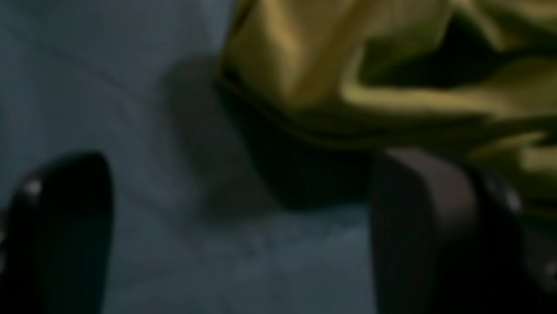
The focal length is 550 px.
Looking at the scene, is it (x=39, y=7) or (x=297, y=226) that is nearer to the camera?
(x=297, y=226)

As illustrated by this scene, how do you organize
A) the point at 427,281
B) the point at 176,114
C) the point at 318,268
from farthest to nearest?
the point at 176,114
the point at 318,268
the point at 427,281

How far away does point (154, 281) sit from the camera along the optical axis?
0.874ft

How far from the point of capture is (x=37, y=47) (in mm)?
349

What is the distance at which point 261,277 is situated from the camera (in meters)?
0.269

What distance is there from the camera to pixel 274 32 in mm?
303

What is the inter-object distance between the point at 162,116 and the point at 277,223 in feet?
0.310

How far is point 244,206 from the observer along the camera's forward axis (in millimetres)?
291

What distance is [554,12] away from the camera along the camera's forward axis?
0.965ft

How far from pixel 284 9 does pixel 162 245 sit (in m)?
0.142

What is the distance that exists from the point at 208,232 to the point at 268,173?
4.7cm

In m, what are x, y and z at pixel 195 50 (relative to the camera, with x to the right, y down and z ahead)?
(-0.051, -0.063, 0.349)

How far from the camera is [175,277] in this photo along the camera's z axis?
0.268 meters

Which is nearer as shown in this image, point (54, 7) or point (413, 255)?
point (413, 255)

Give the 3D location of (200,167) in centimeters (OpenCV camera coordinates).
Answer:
(-4.3, 0.7, 30.4)

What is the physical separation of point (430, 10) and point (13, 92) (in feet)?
0.773

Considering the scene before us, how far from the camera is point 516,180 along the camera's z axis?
27.2 centimetres

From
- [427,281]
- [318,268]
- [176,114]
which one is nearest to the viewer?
[427,281]

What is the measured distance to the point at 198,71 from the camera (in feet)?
1.116

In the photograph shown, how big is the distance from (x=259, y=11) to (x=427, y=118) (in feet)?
0.349

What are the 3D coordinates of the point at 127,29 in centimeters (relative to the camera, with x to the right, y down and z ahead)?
(-9.5, -7.8, 35.8)

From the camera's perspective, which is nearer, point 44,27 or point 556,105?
point 556,105
